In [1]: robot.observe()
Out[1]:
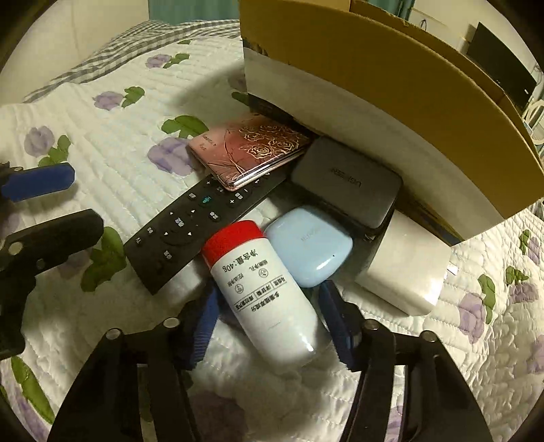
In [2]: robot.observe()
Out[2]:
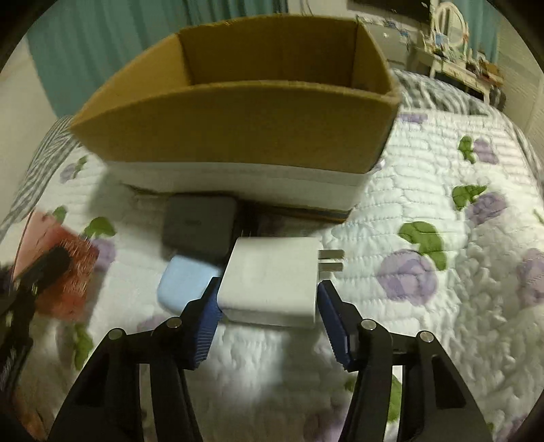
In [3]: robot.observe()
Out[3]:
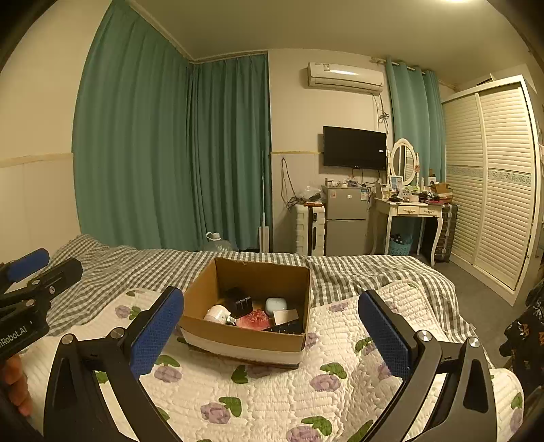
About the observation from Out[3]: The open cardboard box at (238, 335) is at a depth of 11 in.
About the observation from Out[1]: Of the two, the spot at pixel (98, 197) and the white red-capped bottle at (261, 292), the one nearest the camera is the white red-capped bottle at (261, 292).
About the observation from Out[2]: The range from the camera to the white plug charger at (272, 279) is 4 in.
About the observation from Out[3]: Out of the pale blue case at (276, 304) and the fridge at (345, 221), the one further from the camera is the fridge.
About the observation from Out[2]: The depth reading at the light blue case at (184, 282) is 5 in.
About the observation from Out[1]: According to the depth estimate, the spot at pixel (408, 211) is 5 in from the camera.
